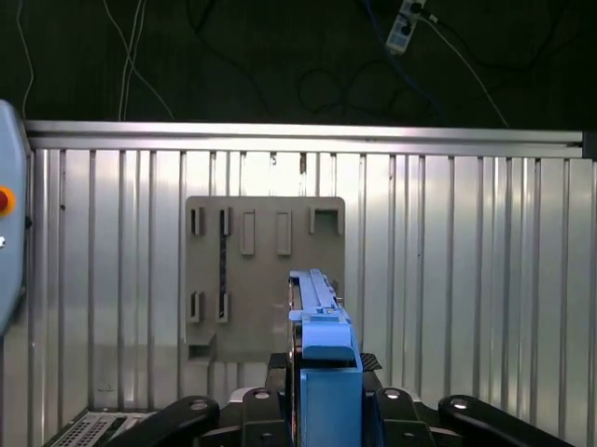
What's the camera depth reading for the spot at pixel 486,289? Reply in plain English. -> 0.50 m, roughly.
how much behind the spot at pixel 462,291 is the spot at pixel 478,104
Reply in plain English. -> That's about 0.84 m.
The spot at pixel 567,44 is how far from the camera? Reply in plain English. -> Somewhere near 1.35 m.
